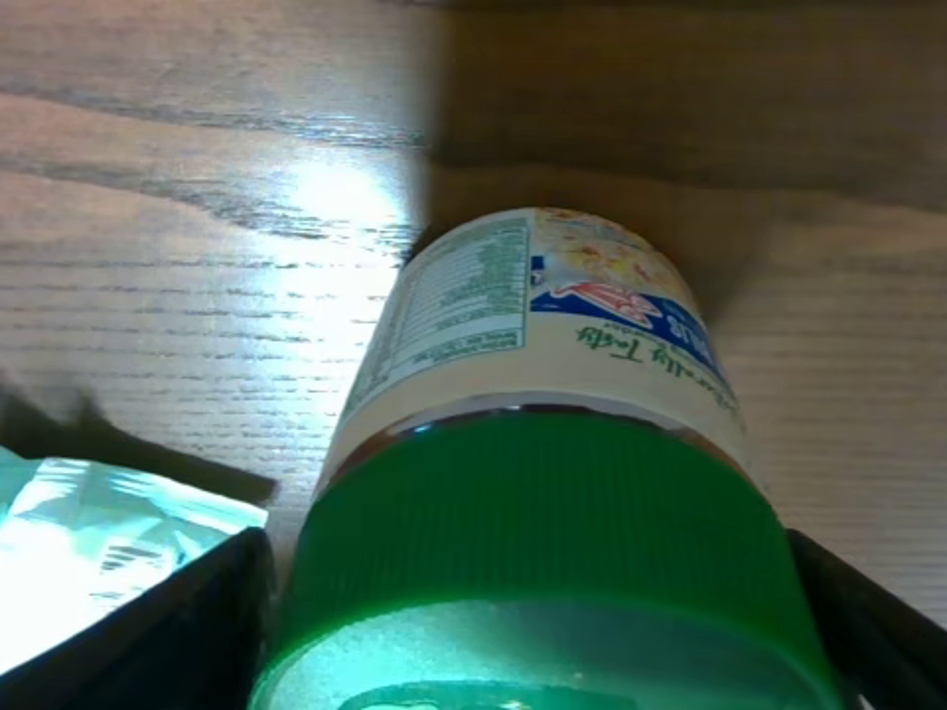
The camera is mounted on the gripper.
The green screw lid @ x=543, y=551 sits 40 mm from the gripper's fingertips.
